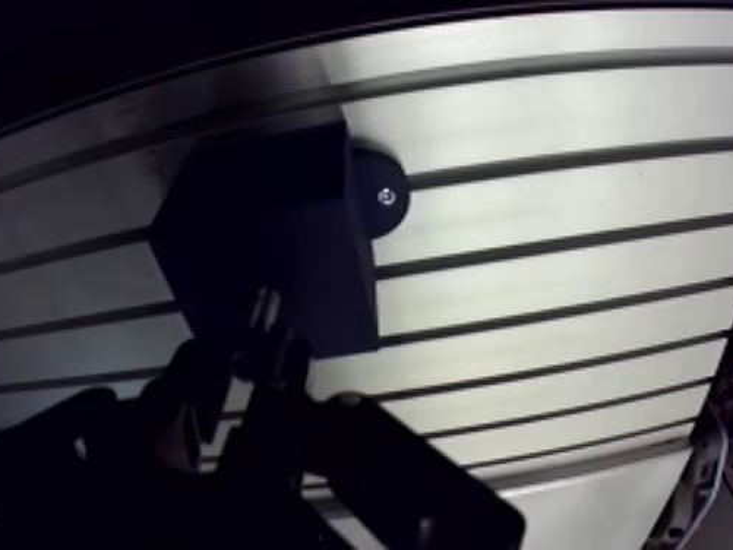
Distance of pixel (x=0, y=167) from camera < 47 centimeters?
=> yes
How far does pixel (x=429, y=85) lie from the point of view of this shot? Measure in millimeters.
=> roughly 235 millimeters
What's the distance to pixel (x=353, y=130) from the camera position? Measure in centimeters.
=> roughly 24.5 centimeters
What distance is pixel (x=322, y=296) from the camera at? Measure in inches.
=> roughly 8.4 inches
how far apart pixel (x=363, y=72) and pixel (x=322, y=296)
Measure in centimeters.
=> roughly 9.7 centimeters
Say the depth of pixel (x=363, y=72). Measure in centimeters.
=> roughly 22.8 centimeters
